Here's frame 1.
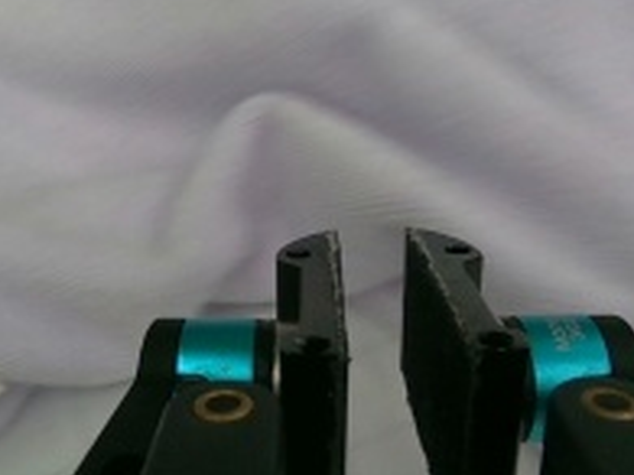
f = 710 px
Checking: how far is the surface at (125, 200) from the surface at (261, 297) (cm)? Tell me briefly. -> The distance is about 4.6 cm.
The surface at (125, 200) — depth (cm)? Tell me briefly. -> Somewhere near 18.5 cm.
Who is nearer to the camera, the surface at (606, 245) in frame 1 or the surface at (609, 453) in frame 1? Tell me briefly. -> the surface at (609, 453) in frame 1
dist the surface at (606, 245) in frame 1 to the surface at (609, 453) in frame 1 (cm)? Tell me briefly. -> Around 13.6 cm, point to point.
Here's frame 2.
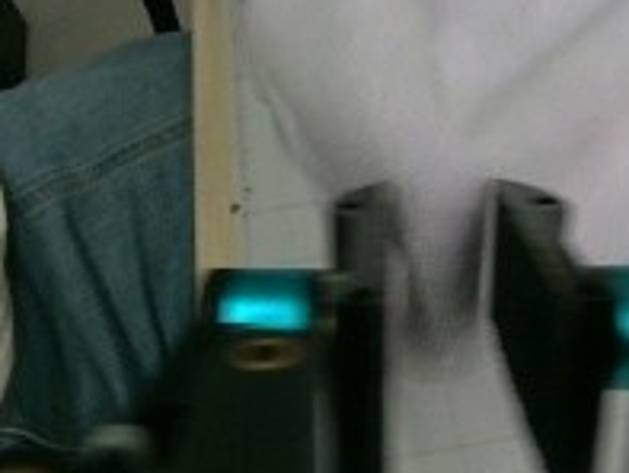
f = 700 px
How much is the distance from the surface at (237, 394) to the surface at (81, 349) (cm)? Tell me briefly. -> Around 27.1 cm, point to point.
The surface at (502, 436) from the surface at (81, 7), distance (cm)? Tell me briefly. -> Close to 129.8 cm.
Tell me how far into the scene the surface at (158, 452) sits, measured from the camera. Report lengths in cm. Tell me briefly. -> Roughly 6.4 cm from the viewpoint.
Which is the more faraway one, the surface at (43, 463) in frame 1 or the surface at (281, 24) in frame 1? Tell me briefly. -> I think the surface at (281, 24) in frame 1.
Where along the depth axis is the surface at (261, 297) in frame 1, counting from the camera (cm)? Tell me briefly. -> The depth is 17.5 cm.
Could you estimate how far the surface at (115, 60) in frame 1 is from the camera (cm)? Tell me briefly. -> 21.2 cm, roughly.
